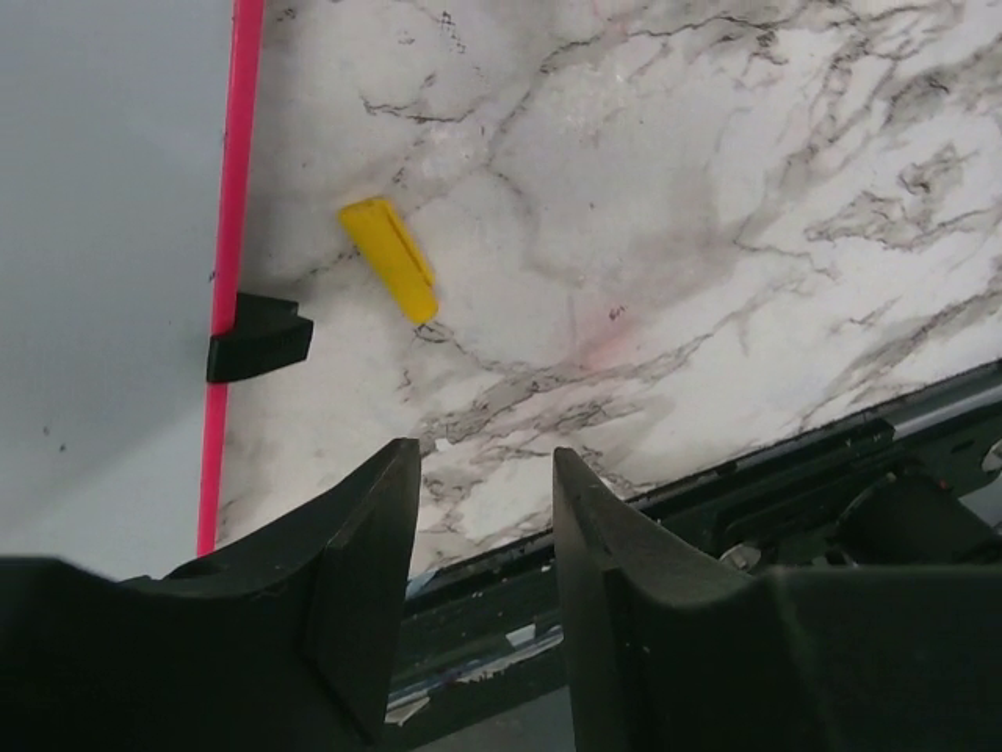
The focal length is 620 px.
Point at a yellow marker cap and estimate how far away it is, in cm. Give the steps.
Pixel: (370, 220)
Opposite edges: (358, 202), (433, 315)
Apparent size = √((433 - 358)² + (315 - 202)²) = 136 px
Actual size ≈ 4.1 cm
Distance from the camera = focal length × actual size / apparent size = 620 × 4.1 / 136 = 18.7 cm
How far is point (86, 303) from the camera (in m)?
0.13
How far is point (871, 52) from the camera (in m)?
0.20
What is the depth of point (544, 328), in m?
0.22
